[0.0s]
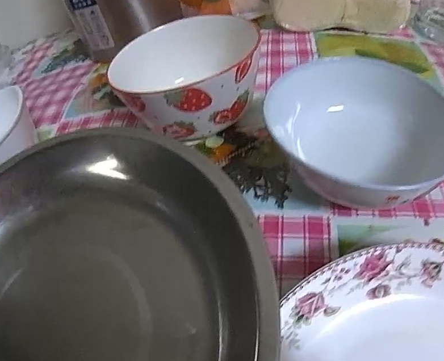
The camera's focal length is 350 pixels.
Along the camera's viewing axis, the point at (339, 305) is 153 mm out.
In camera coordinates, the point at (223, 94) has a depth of 222 mm.
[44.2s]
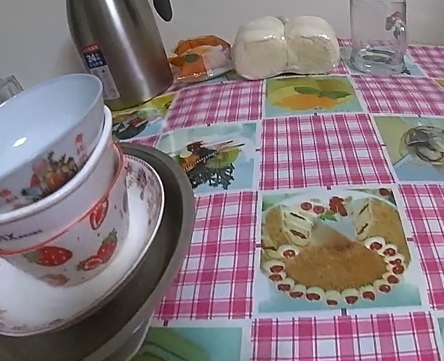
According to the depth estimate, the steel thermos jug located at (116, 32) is 454 mm from the camera.
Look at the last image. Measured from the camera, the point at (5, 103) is 217 mm away.
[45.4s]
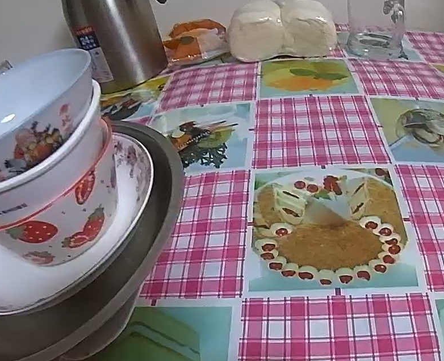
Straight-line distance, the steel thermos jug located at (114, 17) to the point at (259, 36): 201 mm.
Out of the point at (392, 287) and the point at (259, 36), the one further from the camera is the point at (259, 36).
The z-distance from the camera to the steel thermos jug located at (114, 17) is 443 mm.
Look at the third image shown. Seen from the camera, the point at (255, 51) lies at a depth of 465 mm.
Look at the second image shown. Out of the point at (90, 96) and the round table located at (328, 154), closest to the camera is the point at (90, 96).
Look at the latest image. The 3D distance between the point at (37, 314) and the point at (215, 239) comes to 134 mm.
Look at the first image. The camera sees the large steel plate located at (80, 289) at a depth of 170 mm.
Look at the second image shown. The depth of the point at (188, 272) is 255 mm.
